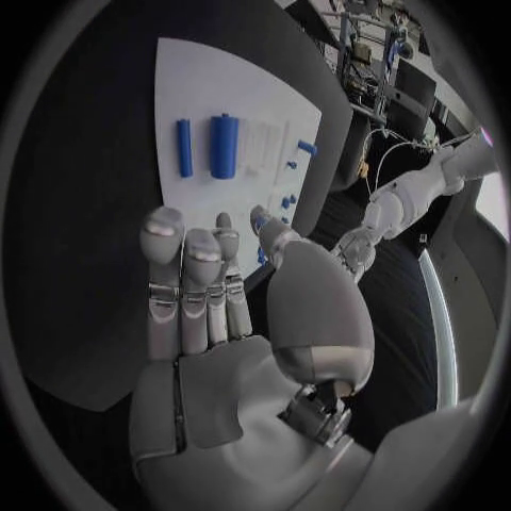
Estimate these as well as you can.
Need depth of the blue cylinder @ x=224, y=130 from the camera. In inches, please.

5.1 in

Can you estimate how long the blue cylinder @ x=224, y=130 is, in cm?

5.9 cm

